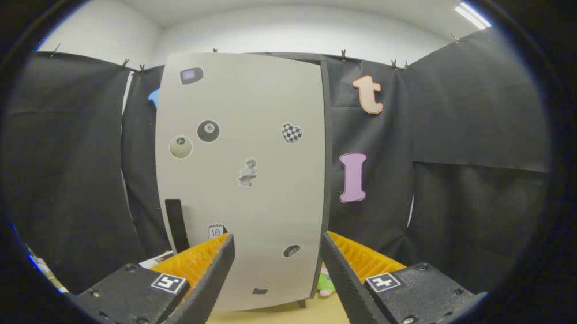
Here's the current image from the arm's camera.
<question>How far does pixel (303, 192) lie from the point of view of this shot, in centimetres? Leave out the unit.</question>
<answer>41.4</answer>
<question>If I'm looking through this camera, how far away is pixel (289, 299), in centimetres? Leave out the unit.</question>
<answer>44.6</answer>
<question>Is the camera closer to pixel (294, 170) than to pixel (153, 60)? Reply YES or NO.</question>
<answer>YES</answer>
